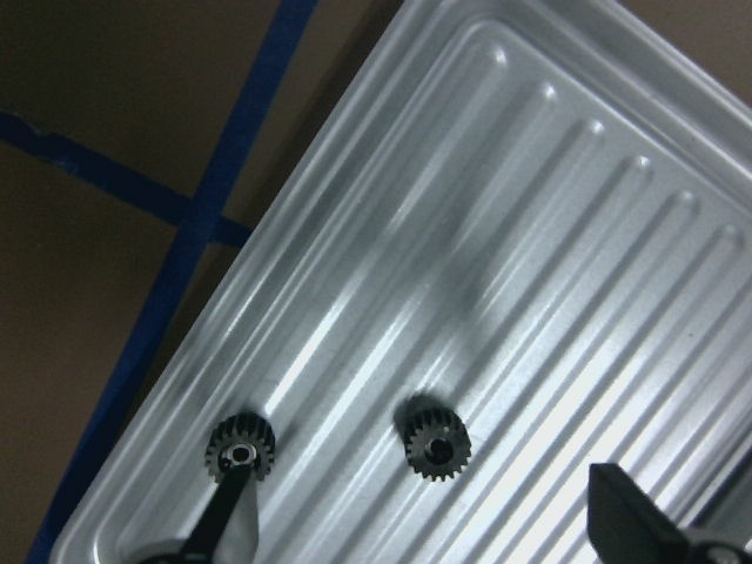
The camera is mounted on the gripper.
TCP lateral offset to the ribbed metal tray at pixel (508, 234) ... 3cm to the right
wrist frame vert delta from the tool axis to the ribbed metal tray ... 7cm up
